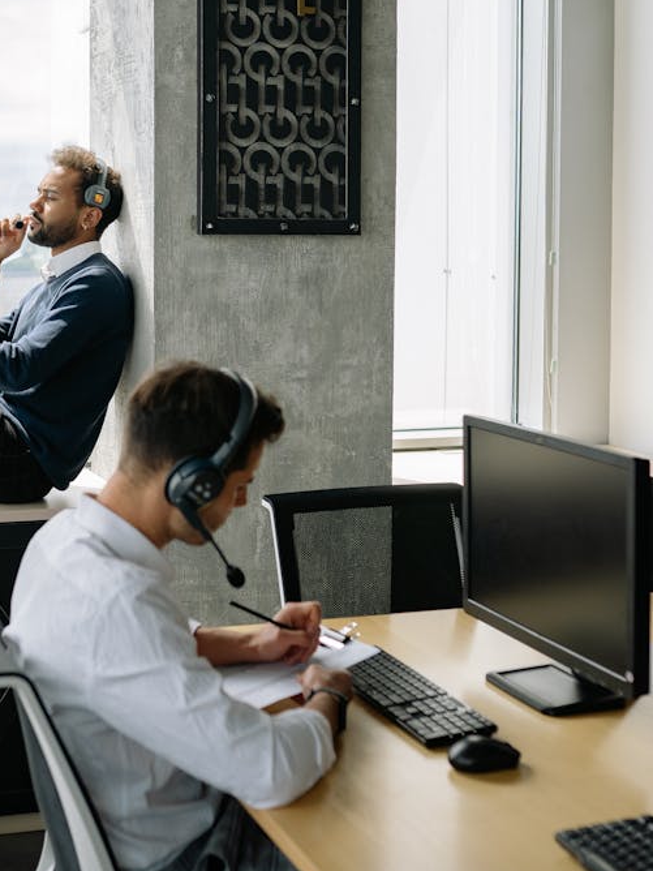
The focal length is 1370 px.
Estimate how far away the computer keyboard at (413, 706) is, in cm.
193.8
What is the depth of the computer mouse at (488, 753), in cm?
173.3
